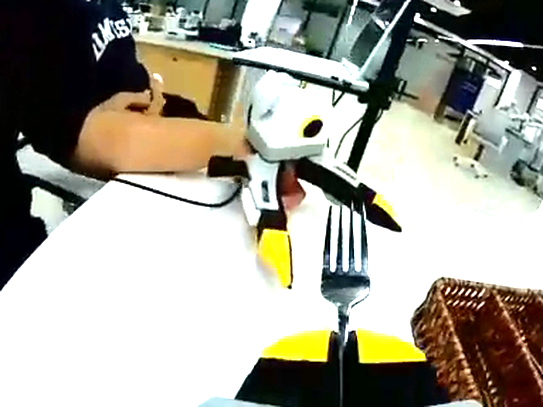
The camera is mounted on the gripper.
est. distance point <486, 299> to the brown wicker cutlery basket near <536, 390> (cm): 12.4
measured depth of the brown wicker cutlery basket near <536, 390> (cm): 13.8
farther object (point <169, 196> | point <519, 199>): point <519, 199>
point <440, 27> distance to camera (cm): 428.5
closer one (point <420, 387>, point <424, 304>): point <420, 387>
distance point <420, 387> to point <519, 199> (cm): 465.9
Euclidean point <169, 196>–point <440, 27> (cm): 606.0
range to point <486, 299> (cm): 24.7
